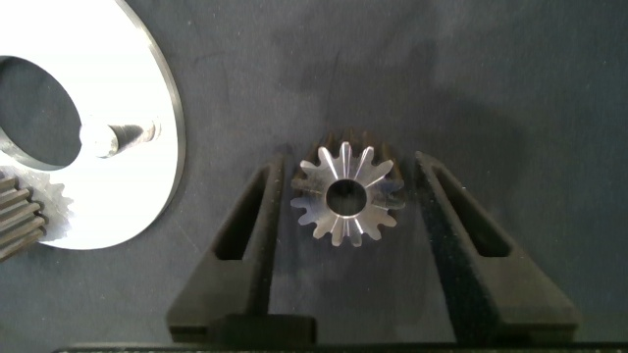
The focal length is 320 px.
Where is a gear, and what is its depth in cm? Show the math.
Pixel: (347, 200)
Edge pixels: (345, 237), (349, 143)
Apparent size = √((349 - 345)² + (237 - 143)²) = 94 px
True size ≈ 3.7 cm
Depth = focal length × true size / apparent size = 320 × 3.7 / 94 = 12.6 cm
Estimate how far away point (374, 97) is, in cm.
12.7
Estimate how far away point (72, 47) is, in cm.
12.6
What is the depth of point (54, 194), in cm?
15.3
